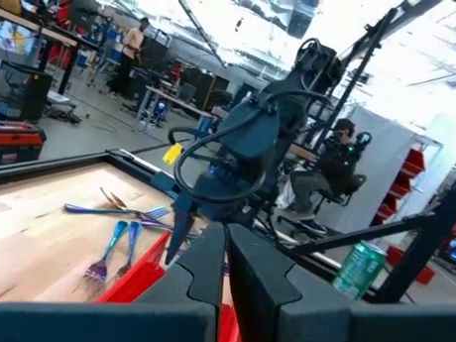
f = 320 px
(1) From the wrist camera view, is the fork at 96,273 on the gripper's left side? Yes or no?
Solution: Yes.
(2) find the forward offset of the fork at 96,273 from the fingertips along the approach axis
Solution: 24.7 centimetres.
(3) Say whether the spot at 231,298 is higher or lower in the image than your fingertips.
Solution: Lower.
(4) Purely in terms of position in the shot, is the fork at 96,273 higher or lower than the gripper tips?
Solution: Lower.
